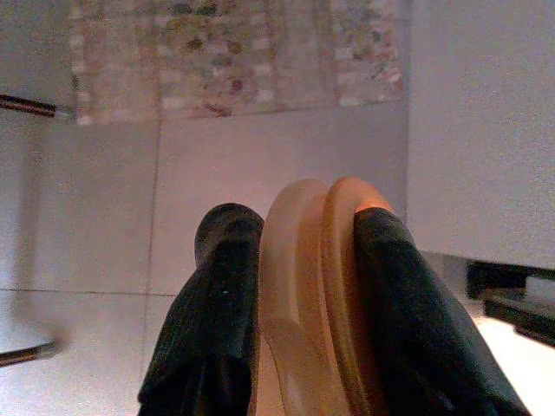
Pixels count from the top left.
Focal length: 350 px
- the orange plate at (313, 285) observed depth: 7.3 centimetres
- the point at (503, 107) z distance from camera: 44.7 centimetres
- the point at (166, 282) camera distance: 62.1 centimetres
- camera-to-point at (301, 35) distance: 67.5 centimetres
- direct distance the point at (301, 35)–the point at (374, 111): 20.3 centimetres
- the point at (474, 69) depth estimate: 50.2 centimetres
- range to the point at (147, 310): 61.2 centimetres
